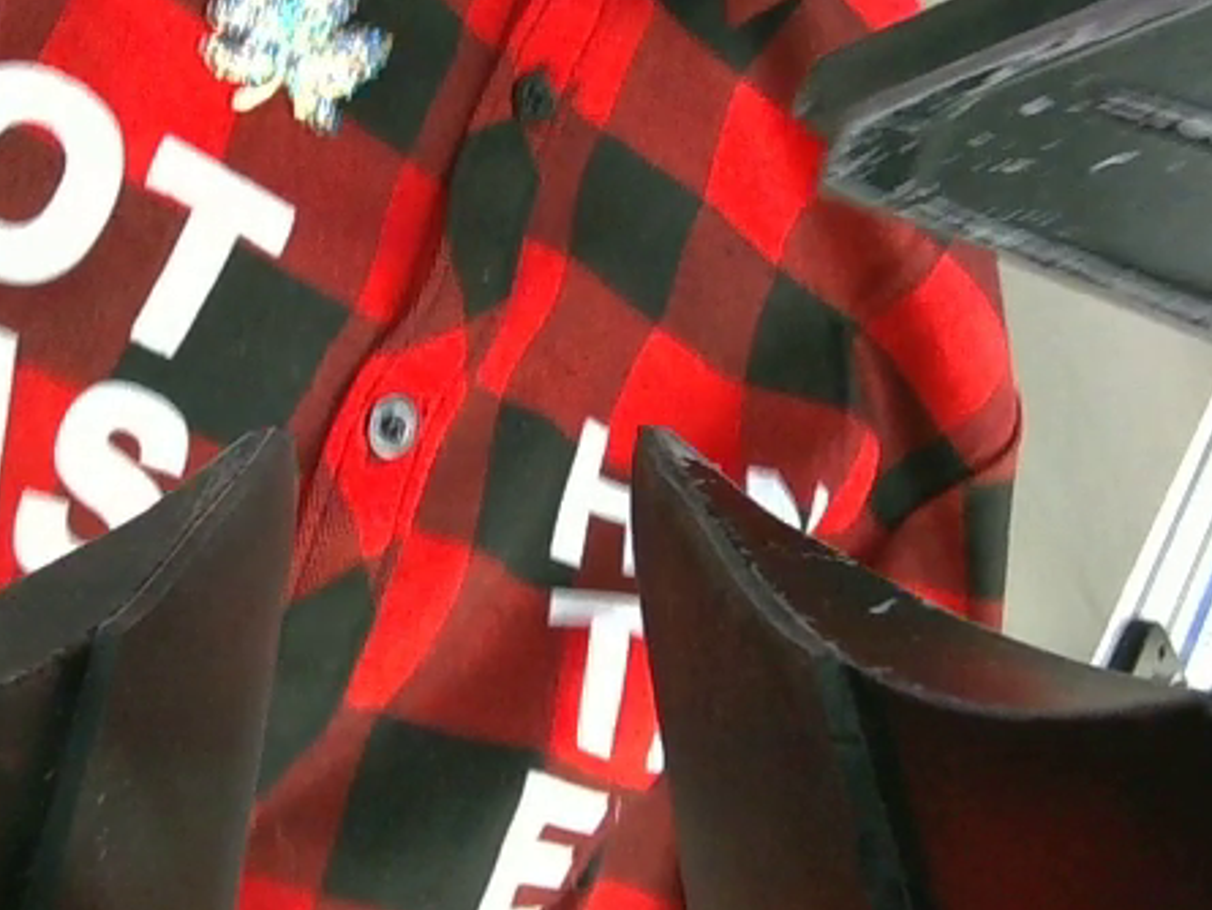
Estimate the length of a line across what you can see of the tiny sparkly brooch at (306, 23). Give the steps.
Physical size ≈ 3.9 cm
Opposite edges: (211, 5), (390, 39)
Apparent size = √((390 - 211)² + (39 - 5)²) = 182 px
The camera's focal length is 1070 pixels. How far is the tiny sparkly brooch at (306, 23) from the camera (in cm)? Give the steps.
Distance from the camera = focal length × physical size / apparent size = 1070 × 3.9 / 182 = 22.9 cm
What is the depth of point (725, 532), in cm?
10.2
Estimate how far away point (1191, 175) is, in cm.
14.0
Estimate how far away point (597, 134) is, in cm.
26.5
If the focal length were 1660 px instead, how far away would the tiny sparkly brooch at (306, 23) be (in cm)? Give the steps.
Distance from the camera = focal length × physical size / apparent size = 1660 × 3.9 / 182 = 35.6 cm
